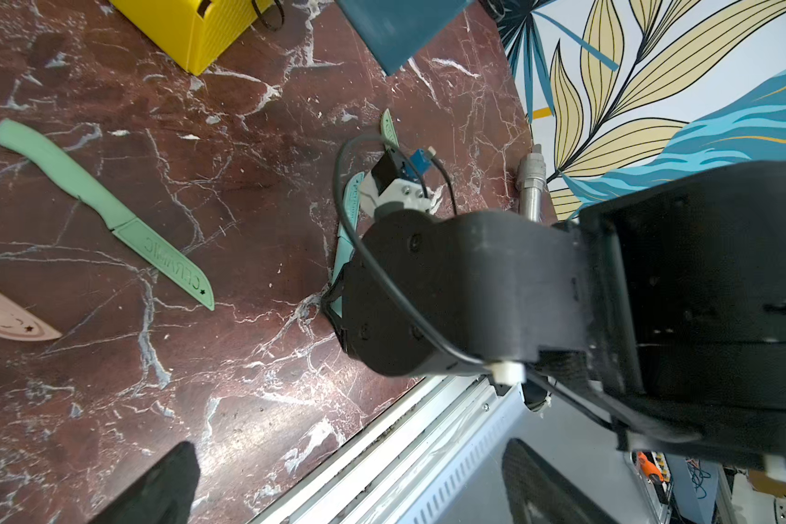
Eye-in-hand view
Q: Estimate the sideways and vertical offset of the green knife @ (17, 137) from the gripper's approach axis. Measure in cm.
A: 21.5 cm left, 7.2 cm up
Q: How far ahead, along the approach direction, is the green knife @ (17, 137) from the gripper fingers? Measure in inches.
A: roughly 6.1 in
